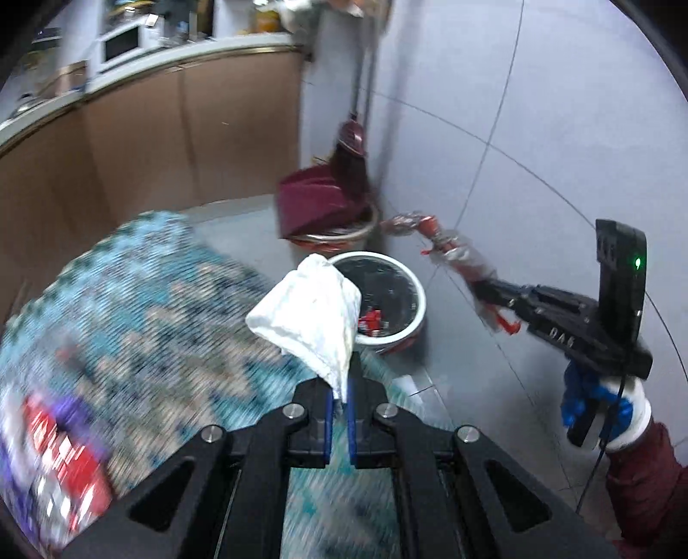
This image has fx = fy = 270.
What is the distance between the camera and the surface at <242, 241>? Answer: 1021 millimetres.
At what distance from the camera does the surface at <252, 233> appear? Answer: 1056 millimetres.
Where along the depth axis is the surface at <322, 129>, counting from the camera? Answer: 790 millimetres.
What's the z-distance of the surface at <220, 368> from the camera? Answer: 211 millimetres.
